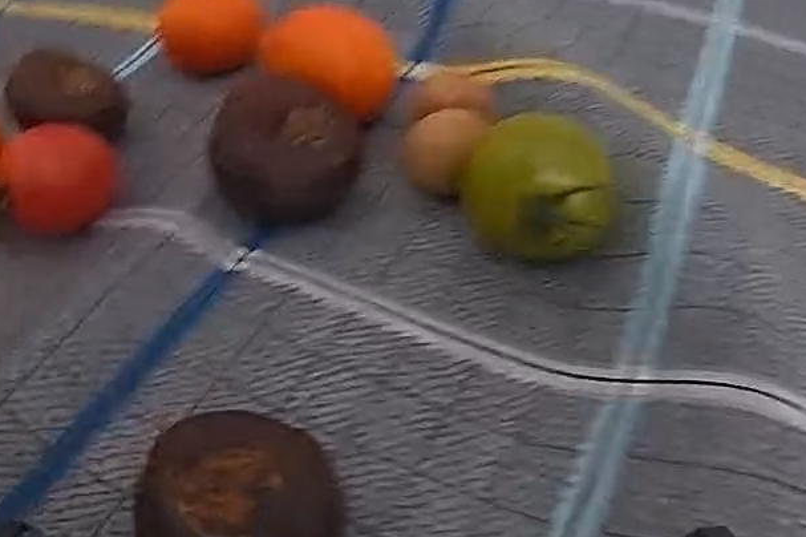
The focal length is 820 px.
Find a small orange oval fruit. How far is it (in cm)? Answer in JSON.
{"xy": [336, 51], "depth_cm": 23.2}
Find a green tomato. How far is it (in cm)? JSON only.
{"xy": [535, 189], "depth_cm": 19.0}
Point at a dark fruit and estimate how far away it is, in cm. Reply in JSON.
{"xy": [239, 513], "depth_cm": 13.7}
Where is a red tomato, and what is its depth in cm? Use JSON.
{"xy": [63, 172], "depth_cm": 21.2}
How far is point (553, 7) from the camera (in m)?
0.32
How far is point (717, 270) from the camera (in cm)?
20.2
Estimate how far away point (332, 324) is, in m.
0.20
